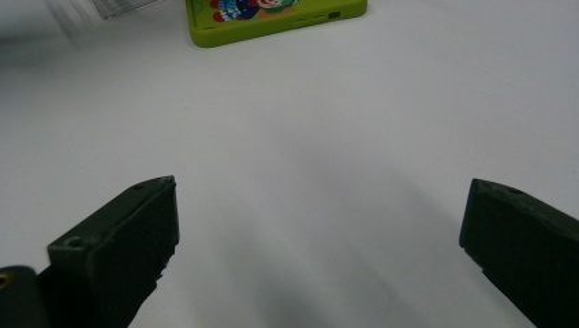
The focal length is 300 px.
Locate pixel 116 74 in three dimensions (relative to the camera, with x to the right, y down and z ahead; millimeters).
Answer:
(-133, -69, 228)

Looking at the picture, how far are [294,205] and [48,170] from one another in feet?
0.495

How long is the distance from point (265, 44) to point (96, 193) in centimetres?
16.0

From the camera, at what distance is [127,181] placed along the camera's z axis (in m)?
0.168

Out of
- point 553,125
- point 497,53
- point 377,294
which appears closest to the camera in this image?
point 377,294

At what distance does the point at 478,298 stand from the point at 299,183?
93 millimetres

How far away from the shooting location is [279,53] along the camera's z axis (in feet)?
0.746

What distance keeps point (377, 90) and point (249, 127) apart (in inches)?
3.47

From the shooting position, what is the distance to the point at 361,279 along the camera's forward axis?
0.128 metres

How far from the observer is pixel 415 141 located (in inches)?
6.68

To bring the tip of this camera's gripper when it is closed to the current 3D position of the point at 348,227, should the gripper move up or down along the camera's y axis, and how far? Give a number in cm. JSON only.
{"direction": "down", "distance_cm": 2.4}

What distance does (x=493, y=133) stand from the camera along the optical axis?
0.554ft

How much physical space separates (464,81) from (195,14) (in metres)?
0.215

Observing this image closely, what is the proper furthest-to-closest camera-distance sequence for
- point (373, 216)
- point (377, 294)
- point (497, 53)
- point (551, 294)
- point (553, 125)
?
point (497, 53)
point (553, 125)
point (373, 216)
point (377, 294)
point (551, 294)

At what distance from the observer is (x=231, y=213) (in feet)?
0.495

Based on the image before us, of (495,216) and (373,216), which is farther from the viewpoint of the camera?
(373,216)

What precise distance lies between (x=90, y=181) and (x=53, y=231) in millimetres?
32

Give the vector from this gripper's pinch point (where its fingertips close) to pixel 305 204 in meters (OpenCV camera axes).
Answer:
(-0.001, 0.014, 0.039)

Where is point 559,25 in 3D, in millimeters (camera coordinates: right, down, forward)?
(204, -105, 224)

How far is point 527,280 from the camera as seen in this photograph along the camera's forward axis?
0.224 feet

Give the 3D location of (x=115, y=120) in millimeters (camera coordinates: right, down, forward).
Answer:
(-117, -29, 198)

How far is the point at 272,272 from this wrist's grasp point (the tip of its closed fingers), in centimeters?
4.9

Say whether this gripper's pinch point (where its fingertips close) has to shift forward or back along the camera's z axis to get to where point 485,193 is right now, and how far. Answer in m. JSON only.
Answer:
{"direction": "back", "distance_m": 0.034}

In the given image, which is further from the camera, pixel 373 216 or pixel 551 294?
pixel 373 216

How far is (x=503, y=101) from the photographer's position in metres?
0.183

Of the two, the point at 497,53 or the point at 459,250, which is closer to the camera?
the point at 459,250

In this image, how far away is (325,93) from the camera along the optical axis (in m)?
0.198
